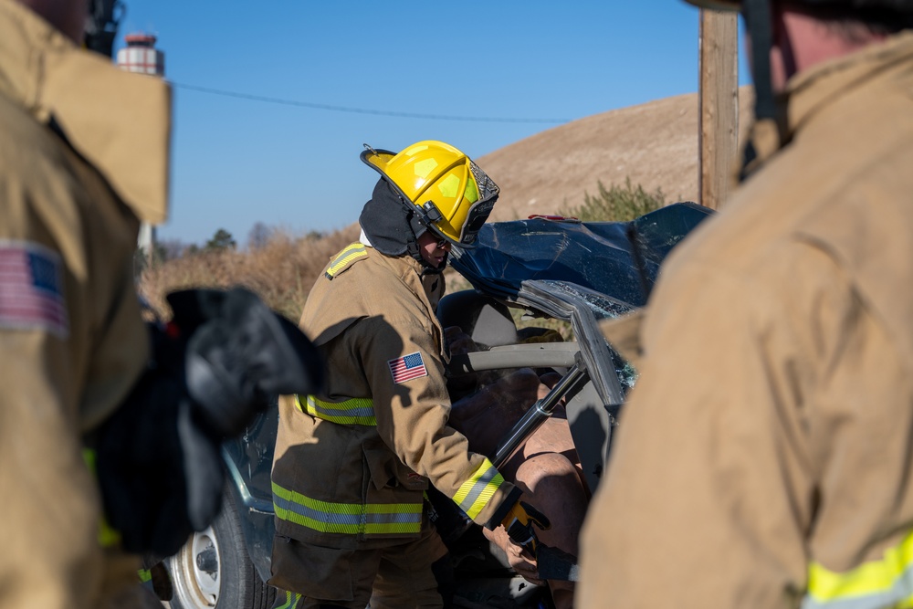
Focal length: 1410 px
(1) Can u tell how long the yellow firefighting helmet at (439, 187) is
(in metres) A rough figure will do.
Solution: 0.38
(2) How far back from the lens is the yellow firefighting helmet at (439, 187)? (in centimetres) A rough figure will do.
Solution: 371
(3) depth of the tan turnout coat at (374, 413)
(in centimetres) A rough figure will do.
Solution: 347
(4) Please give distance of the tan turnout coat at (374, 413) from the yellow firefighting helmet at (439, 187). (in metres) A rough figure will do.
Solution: 0.64
